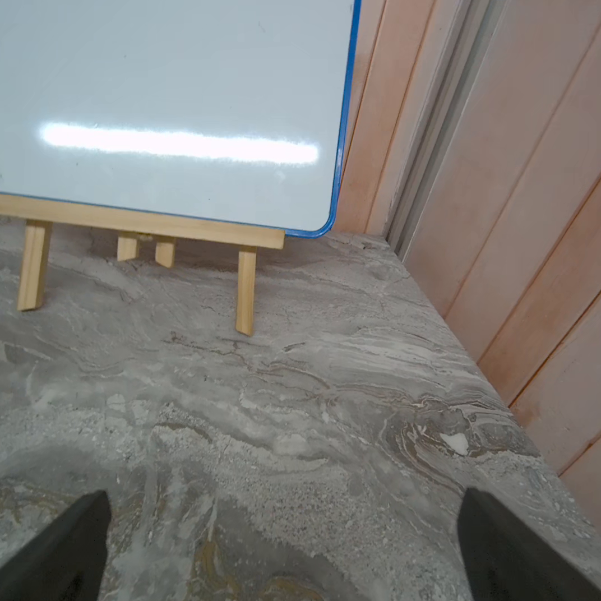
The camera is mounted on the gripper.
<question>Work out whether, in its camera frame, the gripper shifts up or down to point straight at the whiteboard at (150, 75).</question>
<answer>up</answer>
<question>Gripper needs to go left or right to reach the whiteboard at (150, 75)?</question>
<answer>left</answer>
